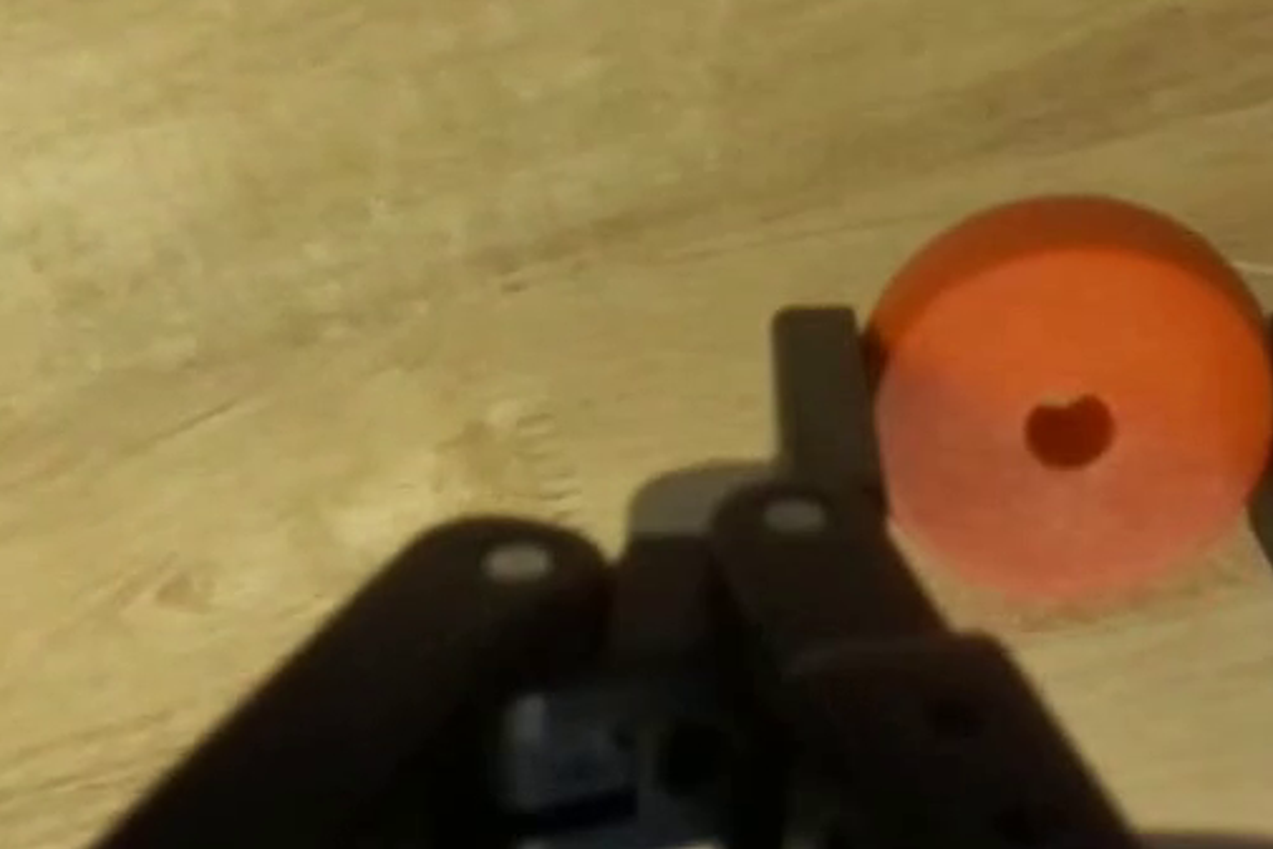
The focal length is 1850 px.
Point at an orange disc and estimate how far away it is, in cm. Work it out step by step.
Position in the image: (1072, 331)
Edges: (1059, 197), (1092, 599)
Apparent span = √((1092 - 1059)² + (599 - 197)²) = 403 px
Actual span ≈ 3.7 cm
Distance from the camera = focal length · actual span / apparent span = 1850 · 3.7 / 403 = 17.0 cm
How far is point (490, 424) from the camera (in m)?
0.279
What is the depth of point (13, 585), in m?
0.292
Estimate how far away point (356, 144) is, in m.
0.266
